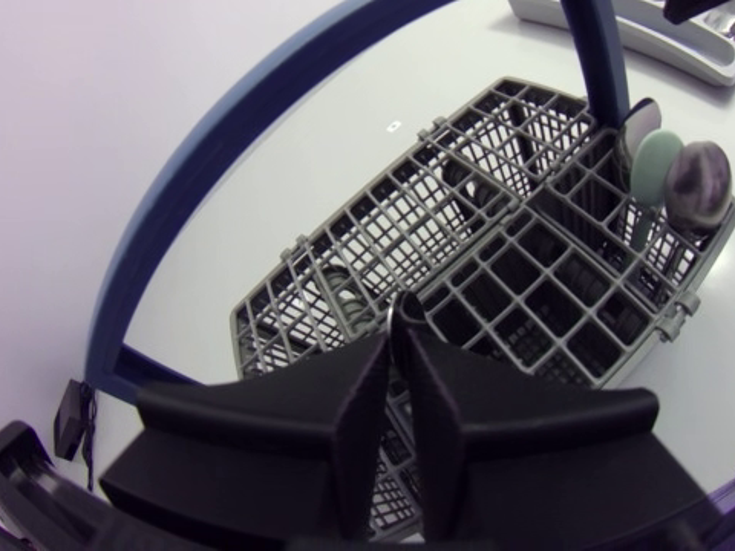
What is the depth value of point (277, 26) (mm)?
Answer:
roughly 474 millimeters
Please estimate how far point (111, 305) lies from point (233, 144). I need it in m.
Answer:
roughly 0.050 meters
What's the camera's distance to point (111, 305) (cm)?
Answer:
roughly 6.8 centimeters
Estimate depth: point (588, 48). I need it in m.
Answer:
roughly 0.086 meters
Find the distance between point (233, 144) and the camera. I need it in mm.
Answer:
roughly 61 millimeters
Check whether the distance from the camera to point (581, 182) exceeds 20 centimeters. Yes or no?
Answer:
no
